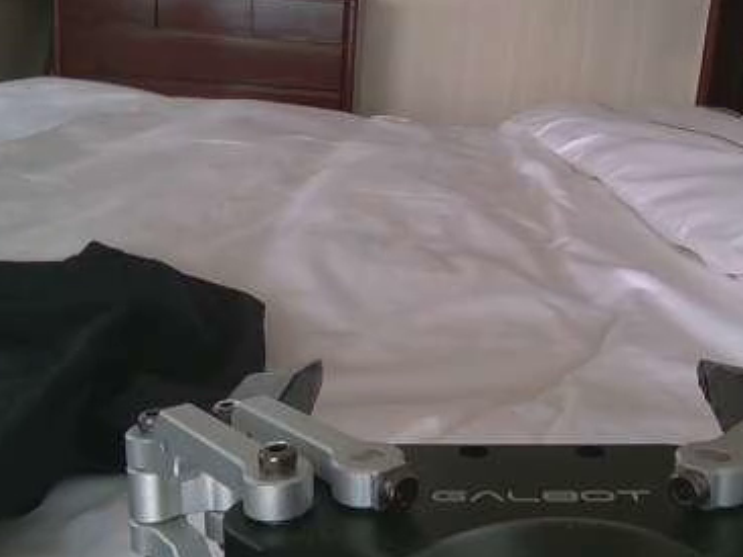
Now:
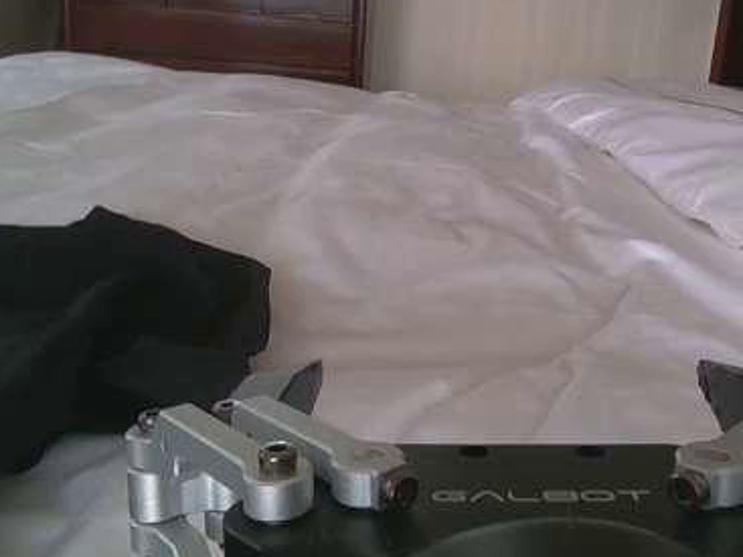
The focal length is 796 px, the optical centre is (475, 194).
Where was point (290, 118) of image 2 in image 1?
[281, 145]
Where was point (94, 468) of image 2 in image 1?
[95, 511]
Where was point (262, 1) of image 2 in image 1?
[250, 23]
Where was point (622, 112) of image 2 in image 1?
[610, 138]
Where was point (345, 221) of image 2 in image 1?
[337, 253]
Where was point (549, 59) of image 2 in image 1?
[538, 79]
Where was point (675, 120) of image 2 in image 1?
[661, 147]
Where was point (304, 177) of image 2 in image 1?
[296, 207]
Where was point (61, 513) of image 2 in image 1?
out of view
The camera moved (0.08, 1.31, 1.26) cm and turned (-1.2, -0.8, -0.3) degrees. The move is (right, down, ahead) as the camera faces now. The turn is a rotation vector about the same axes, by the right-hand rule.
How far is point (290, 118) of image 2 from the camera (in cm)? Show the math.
Same point in image 1: (281, 145)
Lens distortion: small
Without the rotation = (281, 145) rotated by (1.2, 0.8, 0.3) degrees = (293, 127)
Disparity in y = 127 - 118 = 9 px, too small to triangulate
Depth by eye ≈ 114.6 cm
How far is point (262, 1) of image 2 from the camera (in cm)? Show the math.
Same point in image 1: (250, 23)
Lens distortion: small
Without the rotation = (250, 23) rotated by (1.2, 0.8, 0.3) degrees = (262, 5)
Disparity in y = 5 - 1 = 4 px, too small to triangulate
Depth by eye ≈ 300.6 cm
